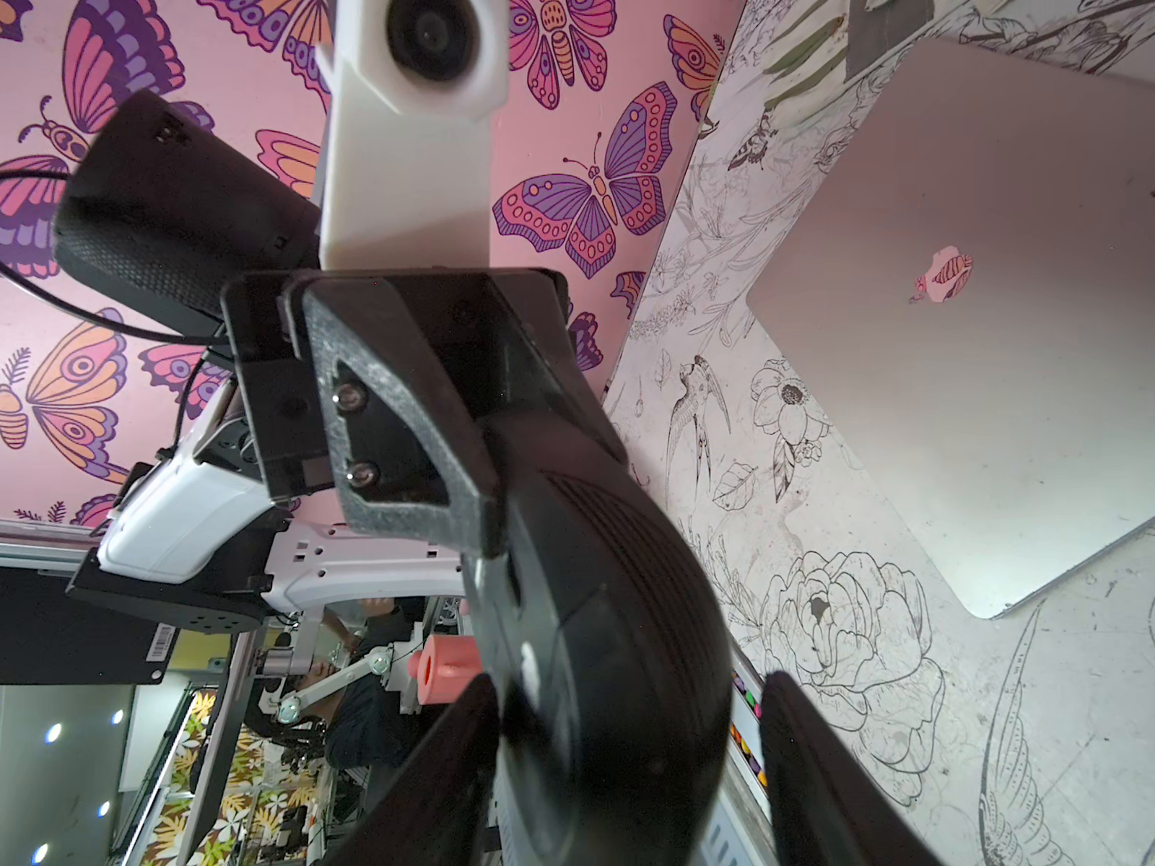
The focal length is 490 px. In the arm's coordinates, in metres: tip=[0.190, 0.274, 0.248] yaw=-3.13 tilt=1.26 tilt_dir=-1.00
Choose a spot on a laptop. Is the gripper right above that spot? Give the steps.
Laptop: at (1041, 296)
Going straight down, the gripper lands at: (631, 702)
Offset right in the image ≈ 0.032 m
Offset up in the image ≈ 0.179 m
Image right, in the arm's axes = (cos(yaw), sin(yaw)) = (cos(-3.13), sin(-3.13)) = (-1.000, -0.012)
Image up, in the arm's axes = (-sin(yaw), cos(yaw)) = (0.012, -1.000)
Move = offset right · image right + offset up · image up = 0.032 · (-1.000, -0.012) + 0.179 · (0.012, -1.000) = (-0.030, -0.179) m
New position = tip + move = (0.190, 0.274) + (-0.030, -0.179) = (0.160, 0.095) m
Distance to move = √((-0.030)² + (-0.179)²) = 0.181 m
Lined up (within 0.02 m)? 0.181 ≥ 0.02, so no
